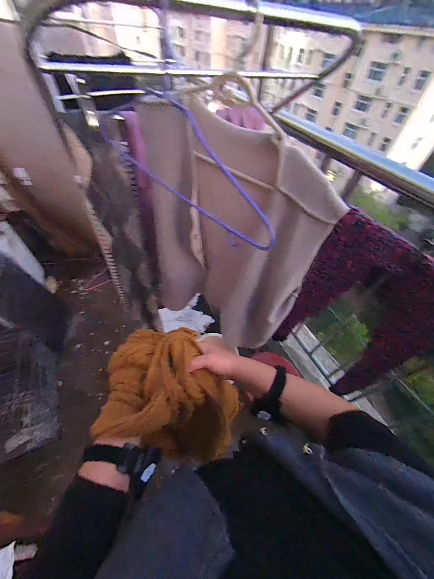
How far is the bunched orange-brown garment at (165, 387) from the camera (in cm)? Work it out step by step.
Edge pixels: (103, 406), (240, 406)
True size ≈ 25.5 cm
Apparent size = 240 - 103 = 137 px
Focal length ≈ 220 px
Distance = focal length × true size / apparent size = 220 × 25.5 / 137 = 40.9 cm
